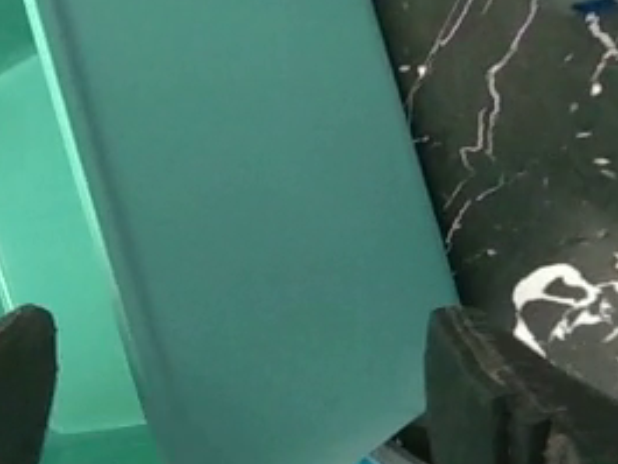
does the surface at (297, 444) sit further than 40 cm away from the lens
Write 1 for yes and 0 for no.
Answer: 0
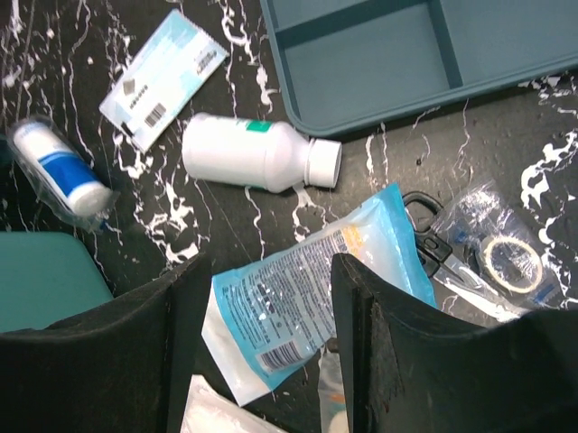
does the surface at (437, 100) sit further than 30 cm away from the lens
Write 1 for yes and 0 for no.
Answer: 0
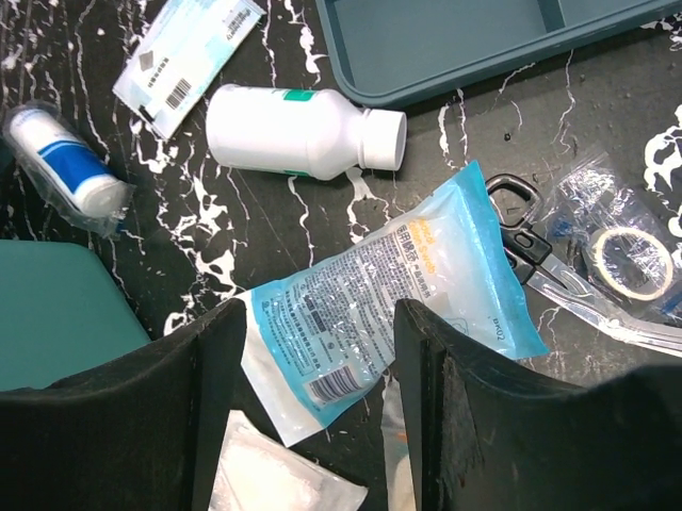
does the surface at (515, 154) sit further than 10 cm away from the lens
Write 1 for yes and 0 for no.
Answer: 1
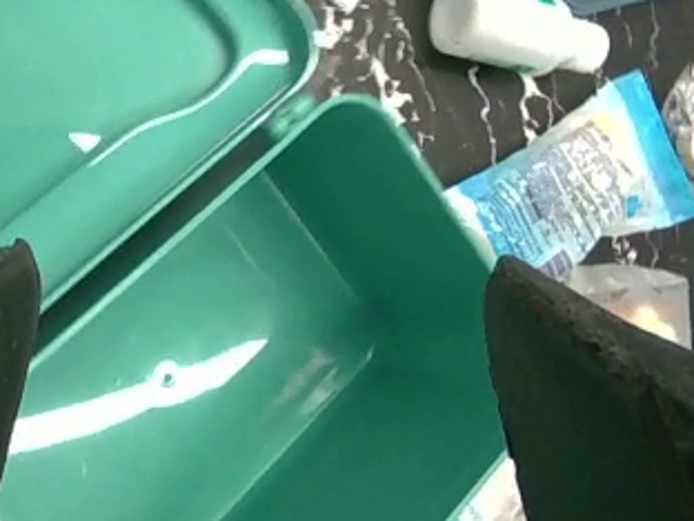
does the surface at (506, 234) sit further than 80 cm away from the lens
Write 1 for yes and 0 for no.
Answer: 0
